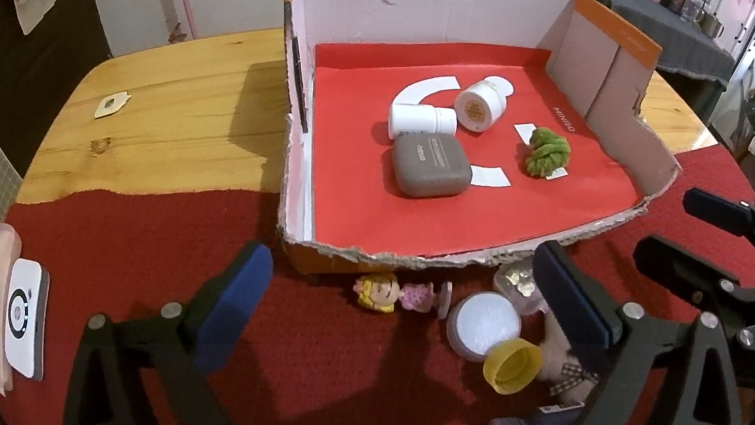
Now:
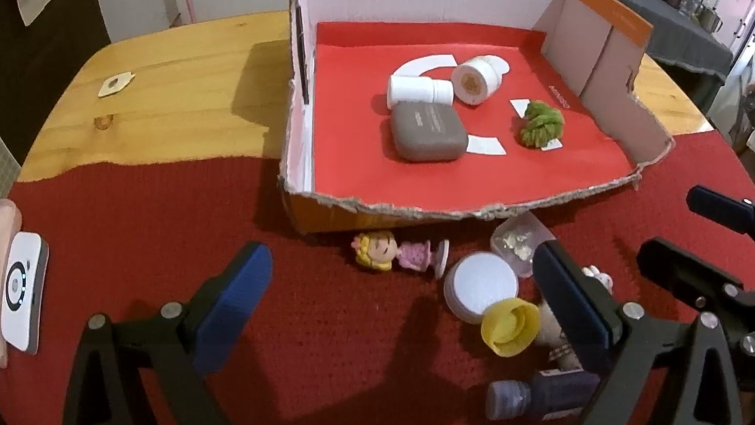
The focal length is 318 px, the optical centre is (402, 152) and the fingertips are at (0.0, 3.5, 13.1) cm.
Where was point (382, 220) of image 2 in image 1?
[384, 267]
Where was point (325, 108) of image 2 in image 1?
[325, 136]
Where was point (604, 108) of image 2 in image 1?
[611, 131]
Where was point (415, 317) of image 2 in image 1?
[418, 358]
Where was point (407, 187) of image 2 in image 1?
[409, 227]
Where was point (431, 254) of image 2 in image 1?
[434, 295]
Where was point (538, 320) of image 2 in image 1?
[540, 359]
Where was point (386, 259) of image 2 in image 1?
[388, 302]
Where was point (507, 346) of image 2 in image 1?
[508, 383]
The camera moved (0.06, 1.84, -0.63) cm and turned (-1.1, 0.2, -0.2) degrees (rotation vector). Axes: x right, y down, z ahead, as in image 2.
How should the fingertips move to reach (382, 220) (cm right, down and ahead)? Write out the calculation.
In image 1: (384, 267)
Lens distortion: too large to triangulate
Depth ≈ 15.1 cm
Right of the camera = (x − centre x) × depth ÷ focal length = (382 − 402) × 15.1 ÷ 318 = -0.9 cm
Down from the camera = (y − centre y) × depth ÷ focal length = (220 − 152) × 15.1 ÷ 318 = 3.2 cm
From the fingertips = (right, down, depth) − fingertips = (-0.9, 3.2, 15.1) − (0.0, 3.5, 13.1) = (-0.9, -0.3, 2.0) cm
Would the fingertips close on that exact spot? no
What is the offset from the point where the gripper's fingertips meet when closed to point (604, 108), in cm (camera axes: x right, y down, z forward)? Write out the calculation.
In image 1: (611, 131)
Lens distortion: too large to triangulate
Depth ≈ 26.4 cm
Right of the camera ≈ 19.9 cm
Down from the camera ≈ -4.3 cm
From the fingertips = (right, down, depth) − fingertips = (19.9, -4.3, 26.4) − (0.0, 3.5, 13.1) = (19.9, -7.8, 13.3) cm
Would the fingertips close on that exact spot? no
